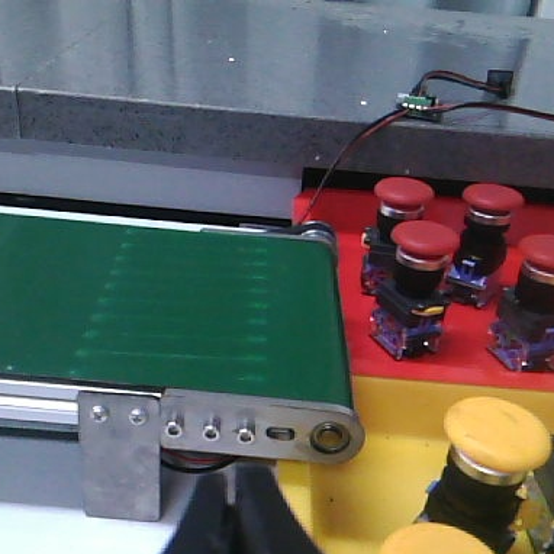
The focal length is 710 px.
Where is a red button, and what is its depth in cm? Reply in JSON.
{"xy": [485, 196], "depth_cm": 46.2}
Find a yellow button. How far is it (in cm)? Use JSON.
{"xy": [495, 431], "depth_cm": 26.4}
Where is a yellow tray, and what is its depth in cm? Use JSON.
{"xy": [350, 503], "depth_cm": 33.2}
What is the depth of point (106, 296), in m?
0.342
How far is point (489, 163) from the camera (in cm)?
53.3
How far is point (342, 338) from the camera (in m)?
0.326
